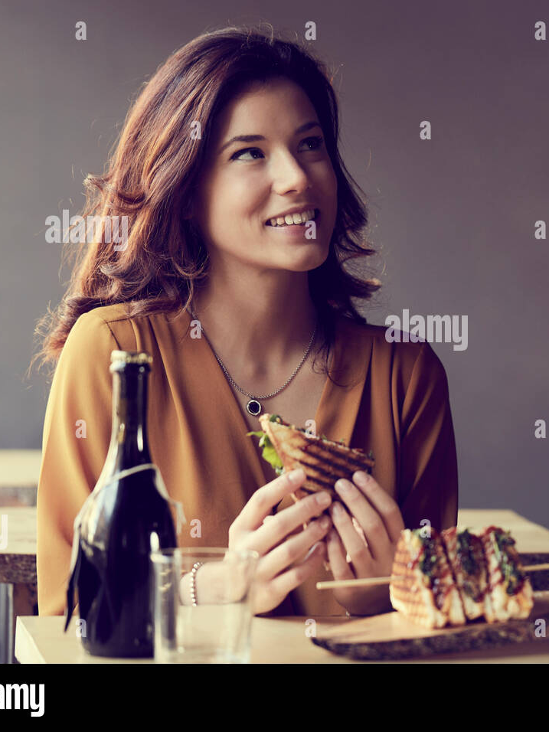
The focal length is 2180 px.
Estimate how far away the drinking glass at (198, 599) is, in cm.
189.3
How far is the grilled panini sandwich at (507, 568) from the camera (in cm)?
203.5
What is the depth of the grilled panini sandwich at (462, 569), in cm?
206.0
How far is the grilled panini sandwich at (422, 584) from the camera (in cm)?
204.7
